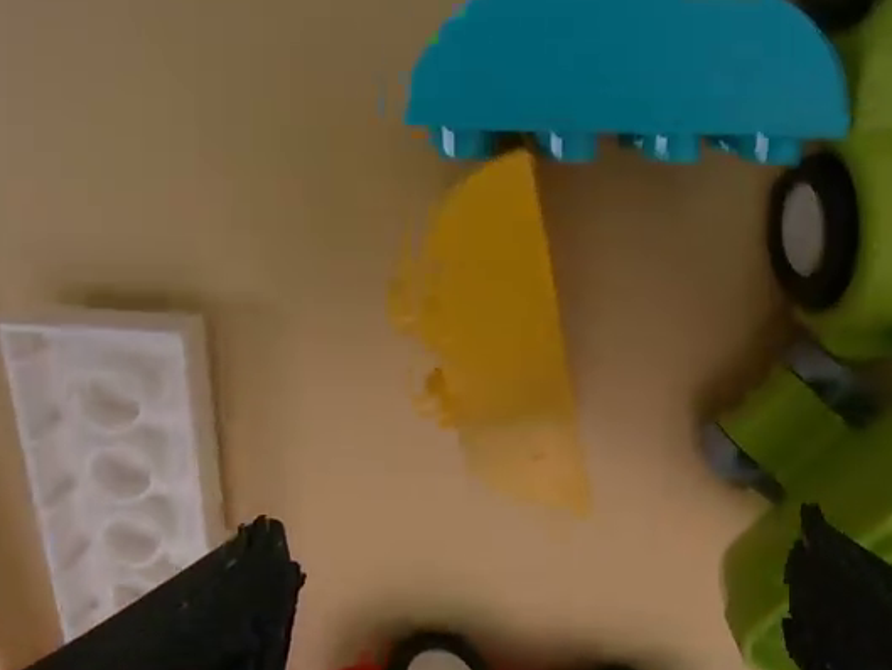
After releasing the white studded block located at <117, 456>, which way in the camera image should the wrist move to get to the yellow curved block located at <511, 333>, left or right? right
After releasing the white studded block located at <117, 456>, which way in the camera image should the wrist move to get to the yellow curved block located at <511, 333>, left or right? right
